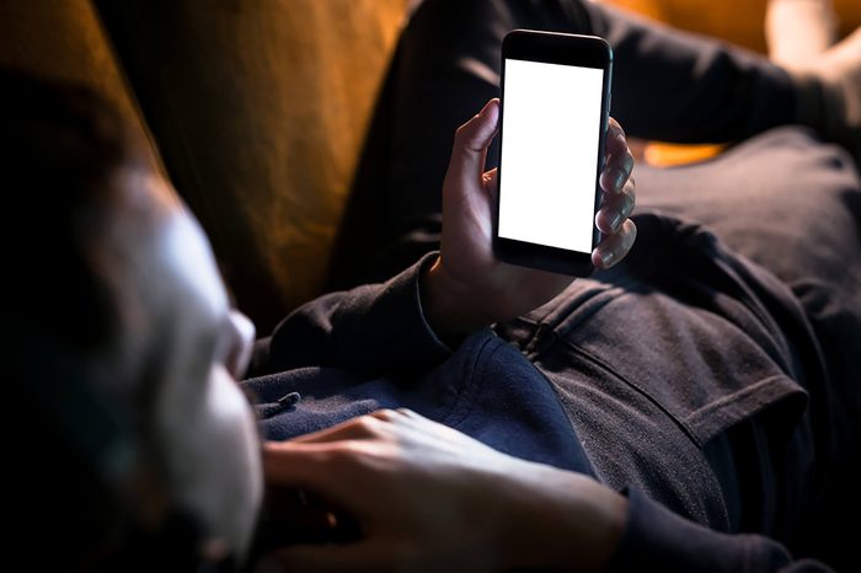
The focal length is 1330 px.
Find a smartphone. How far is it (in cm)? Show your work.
Location: (552, 150)
Edge pixels: (545, 268), (557, 35)
Size in the image = √((557 − 545)² + (268 − 35)²) = 233 px
True size ≈ 13.5 cm
Distance = focal length × true size / size in the image = 1330 × 13.5 / 233 = 77.1 cm
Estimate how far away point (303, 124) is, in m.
0.976
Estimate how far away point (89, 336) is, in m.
0.524
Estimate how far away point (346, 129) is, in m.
1.006
